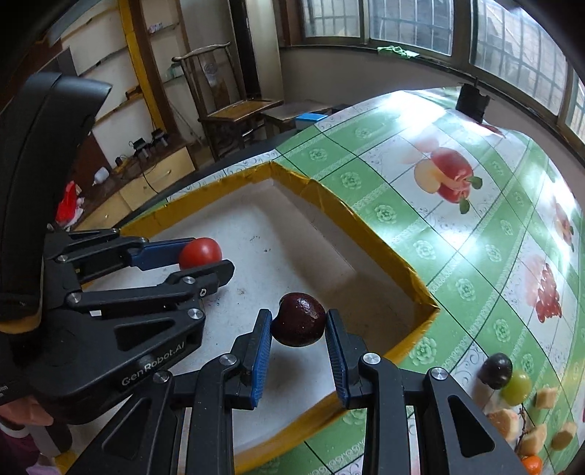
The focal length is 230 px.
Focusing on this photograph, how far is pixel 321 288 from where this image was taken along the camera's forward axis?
15.8 cm

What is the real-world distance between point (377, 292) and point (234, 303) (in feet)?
0.329

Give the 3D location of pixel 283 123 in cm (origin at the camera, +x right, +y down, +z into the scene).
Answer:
(-5.5, -70.2, 101.0)

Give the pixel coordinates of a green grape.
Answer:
(516, 386)

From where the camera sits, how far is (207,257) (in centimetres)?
14.5

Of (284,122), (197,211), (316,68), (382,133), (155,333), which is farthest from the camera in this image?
(316,68)

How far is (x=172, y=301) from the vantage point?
0.305 ft

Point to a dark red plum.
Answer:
[300,324]

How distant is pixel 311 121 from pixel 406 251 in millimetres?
226

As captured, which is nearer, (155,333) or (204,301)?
(155,333)

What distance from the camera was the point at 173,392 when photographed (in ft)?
0.199

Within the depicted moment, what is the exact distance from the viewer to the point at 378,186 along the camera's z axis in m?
0.205

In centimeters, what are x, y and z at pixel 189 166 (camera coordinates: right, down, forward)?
(-76.5, -68.1, 141.6)

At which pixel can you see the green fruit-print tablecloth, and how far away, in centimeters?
(457, 227), 18.0 centimeters

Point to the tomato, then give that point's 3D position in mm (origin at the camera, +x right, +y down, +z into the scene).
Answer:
[200,252], at (-64, -5, 144)

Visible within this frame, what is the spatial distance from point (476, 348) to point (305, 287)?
0.473 feet

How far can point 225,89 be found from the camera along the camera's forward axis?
1.197 m

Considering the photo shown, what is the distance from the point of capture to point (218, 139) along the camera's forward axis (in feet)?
4.735

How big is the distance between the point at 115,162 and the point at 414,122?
6.458ft

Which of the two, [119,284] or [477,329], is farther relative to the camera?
[119,284]

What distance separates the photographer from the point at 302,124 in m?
0.287
